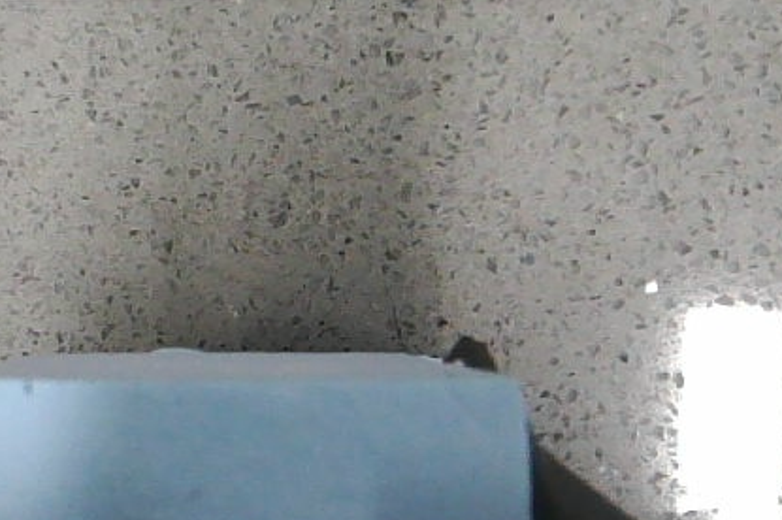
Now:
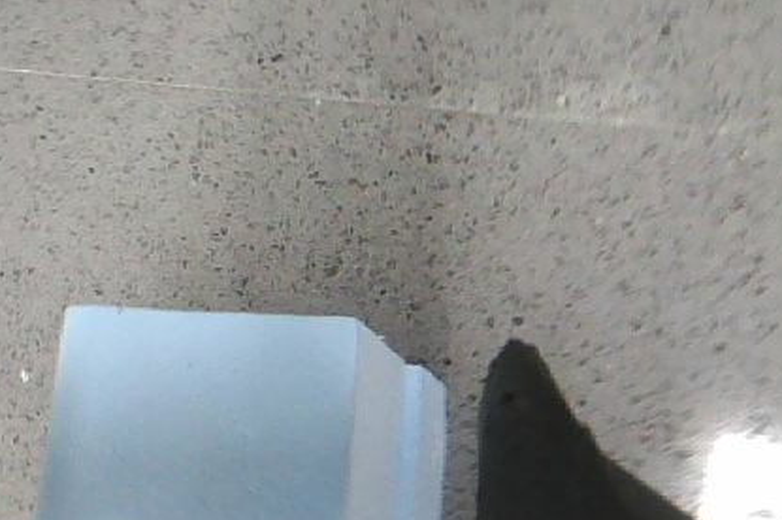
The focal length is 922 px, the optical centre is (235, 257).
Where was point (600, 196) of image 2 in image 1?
[619, 84]
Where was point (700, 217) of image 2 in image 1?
[754, 98]
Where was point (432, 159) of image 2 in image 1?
[394, 59]
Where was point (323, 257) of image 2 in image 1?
[266, 202]
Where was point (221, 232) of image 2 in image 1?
[132, 184]
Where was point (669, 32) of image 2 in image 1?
out of view
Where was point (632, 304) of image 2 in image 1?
[675, 221]
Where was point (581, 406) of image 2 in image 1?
[620, 361]
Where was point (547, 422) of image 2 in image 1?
on the gripper
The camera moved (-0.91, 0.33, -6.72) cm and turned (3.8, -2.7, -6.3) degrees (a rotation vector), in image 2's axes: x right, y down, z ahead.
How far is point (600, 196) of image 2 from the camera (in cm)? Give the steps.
Match in image 1: (619, 84)
Lens distortion: small
With the camera's turn undone = (619, 84) rotated by (-3.8, 2.7, 6.3) degrees = (681, 189)
Shift in x = 681 − 600 = 81 px
Pixels from centre = 681 − 235 = 446 px
Depth = (focal length × move right − pixels from centre × move ahead) ÷ shift = (922 × (-0.91) − 446 × (-6.72)) ÷ 81 = (-839.02 − (-2997.12)) ÷ 81 = 2158.1 ÷ 81 = 26.6 cm
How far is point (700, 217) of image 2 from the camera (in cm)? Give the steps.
Match in image 1: (754, 98)
Lens distortion: small
With the camera's turn undone = (754, 98) rotated by (-3.8, 2.7, 6.3) degrees = (820, 218)
Shift in x = 820 − 700 = 120 px
Pixels from centre = 820 − 235 = 585 px
Depth = (focal length × move right − pixels from centre × move ahead) ÷ shift = (922 × (-0.91) − 585 × (-6.72)) ÷ 120 = (-839.02 − (-3931.2)) ÷ 120 = 3092.18 ÷ 120 = 25.8 cm
